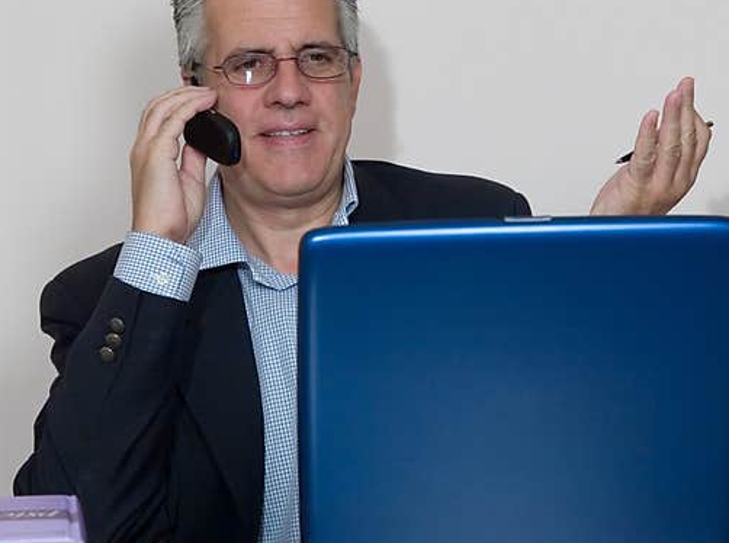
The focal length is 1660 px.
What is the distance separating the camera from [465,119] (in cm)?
307

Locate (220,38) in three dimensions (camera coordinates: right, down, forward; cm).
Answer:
(-21, -34, 244)

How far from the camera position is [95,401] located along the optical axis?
195 cm

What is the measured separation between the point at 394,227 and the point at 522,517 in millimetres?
288

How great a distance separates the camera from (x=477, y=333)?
1473 millimetres

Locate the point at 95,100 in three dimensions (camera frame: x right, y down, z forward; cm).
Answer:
(-49, -31, 303)

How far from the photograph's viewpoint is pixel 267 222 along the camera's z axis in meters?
2.47

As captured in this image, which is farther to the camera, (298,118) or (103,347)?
(298,118)

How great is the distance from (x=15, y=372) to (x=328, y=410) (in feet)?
5.67

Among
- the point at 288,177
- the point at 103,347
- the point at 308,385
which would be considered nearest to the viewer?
the point at 308,385

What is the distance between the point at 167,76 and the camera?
3.06 metres

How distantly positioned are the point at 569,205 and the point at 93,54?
918 mm

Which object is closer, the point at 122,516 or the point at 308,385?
the point at 308,385

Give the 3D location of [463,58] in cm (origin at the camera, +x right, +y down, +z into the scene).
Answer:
(18, -39, 306)

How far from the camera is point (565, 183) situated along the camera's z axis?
10.1 feet

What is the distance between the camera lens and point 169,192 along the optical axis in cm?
213

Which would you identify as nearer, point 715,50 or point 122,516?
point 122,516

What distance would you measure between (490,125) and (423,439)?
1.66 meters

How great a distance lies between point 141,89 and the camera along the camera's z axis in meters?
3.04

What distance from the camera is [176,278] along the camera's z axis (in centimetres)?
196

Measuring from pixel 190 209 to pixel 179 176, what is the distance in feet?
0.21

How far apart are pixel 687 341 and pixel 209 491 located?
913 mm

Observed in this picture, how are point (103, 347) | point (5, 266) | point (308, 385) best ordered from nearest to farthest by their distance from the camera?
point (308, 385) < point (103, 347) < point (5, 266)
